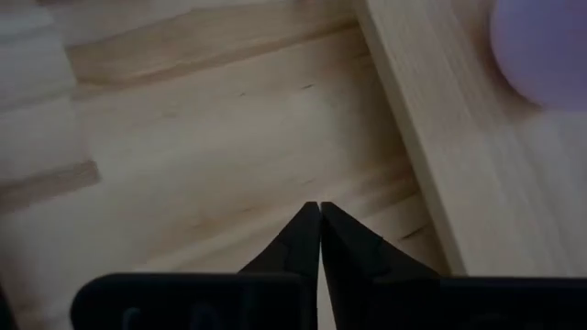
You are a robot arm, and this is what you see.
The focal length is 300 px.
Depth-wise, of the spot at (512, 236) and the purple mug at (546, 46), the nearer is the purple mug at (546, 46).
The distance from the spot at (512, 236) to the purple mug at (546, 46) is 9 cm.
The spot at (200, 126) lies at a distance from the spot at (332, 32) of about 10 cm.
